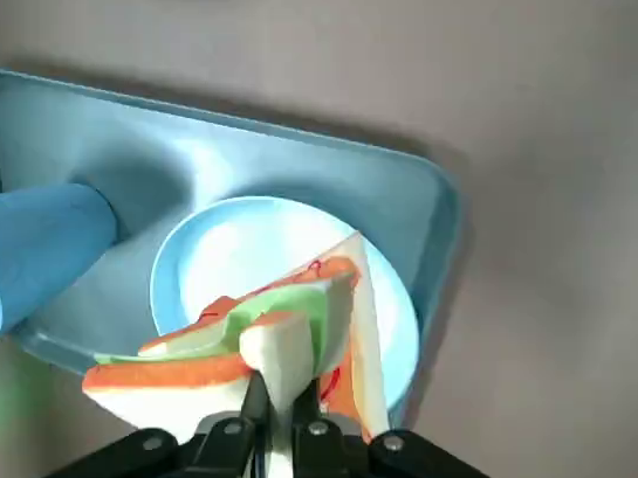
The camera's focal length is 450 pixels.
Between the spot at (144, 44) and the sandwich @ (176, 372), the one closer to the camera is the sandwich @ (176, 372).
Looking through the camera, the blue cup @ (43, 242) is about 26 cm away.
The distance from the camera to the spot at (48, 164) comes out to 33 cm.
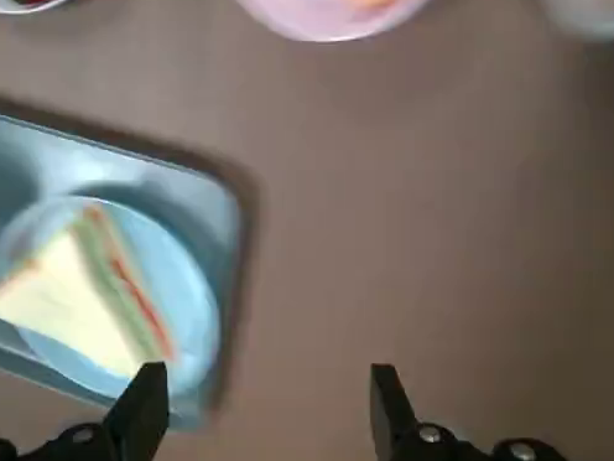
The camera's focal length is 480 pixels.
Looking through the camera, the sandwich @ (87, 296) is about 32 cm away.
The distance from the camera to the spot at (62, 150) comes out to 36 cm.
